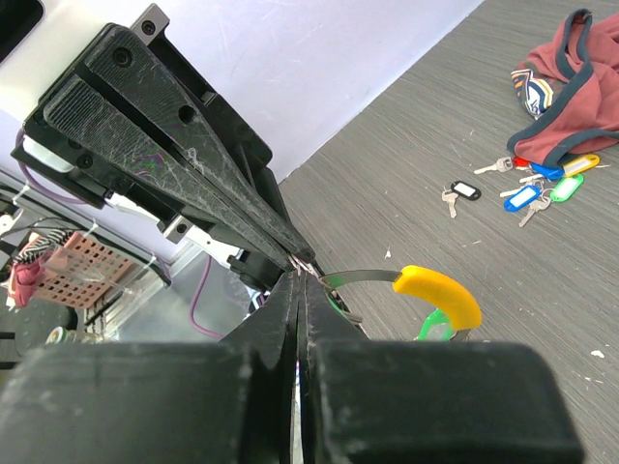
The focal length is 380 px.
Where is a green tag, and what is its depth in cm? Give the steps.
Pixel: (568, 186)
Endpoints: (553, 201), (579, 174)
Span in pixels = sqrt((579 - 553)^2 + (201 - 174)^2) = 37 px
True span ≈ 4.8 cm
Depth = focal length * true span / span in pixels = 380 * 4.8 / 37 = 49.3 cm
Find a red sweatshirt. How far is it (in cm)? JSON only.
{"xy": [566, 82], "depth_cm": 52.2}
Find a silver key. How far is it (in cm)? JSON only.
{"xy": [538, 205], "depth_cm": 49.4}
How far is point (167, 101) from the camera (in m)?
0.16
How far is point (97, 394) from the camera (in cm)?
3.2
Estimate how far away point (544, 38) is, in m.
0.63
